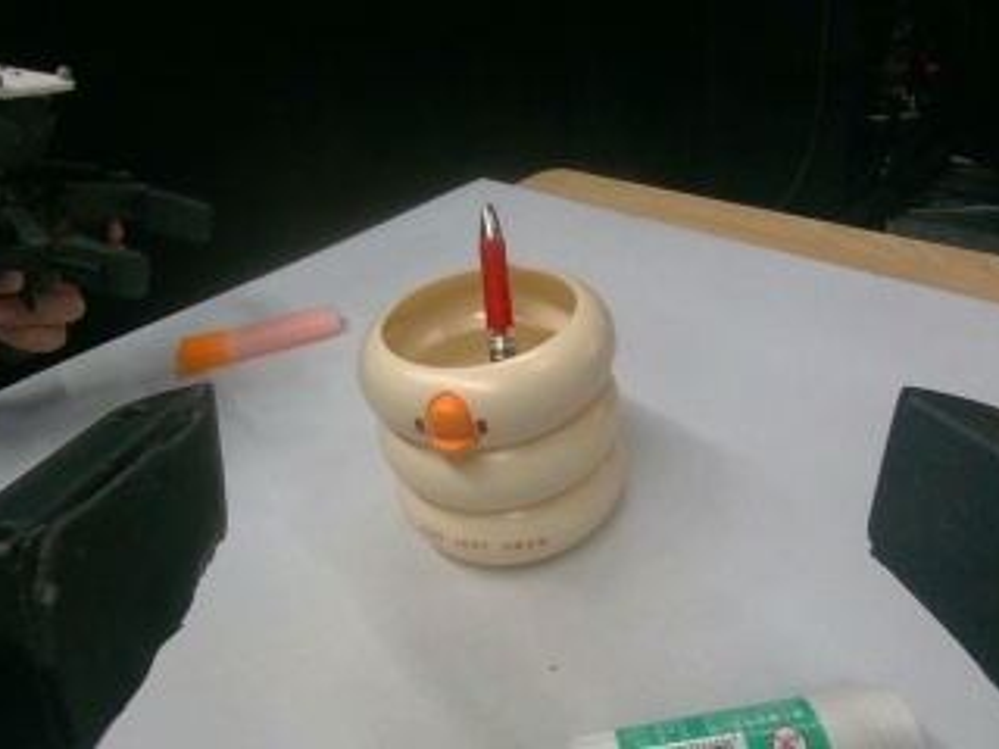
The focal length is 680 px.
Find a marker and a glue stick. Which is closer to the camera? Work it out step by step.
Marker: pixel (257, 338), depth ≈ 47.3 cm
Glue stick: pixel (753, 719), depth ≈ 19.4 cm
Comparison: 19.4 < 47.3
Closer to the camera: glue stick
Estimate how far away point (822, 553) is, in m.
0.26
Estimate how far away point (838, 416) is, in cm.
32.4
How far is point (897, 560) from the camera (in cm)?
8.2
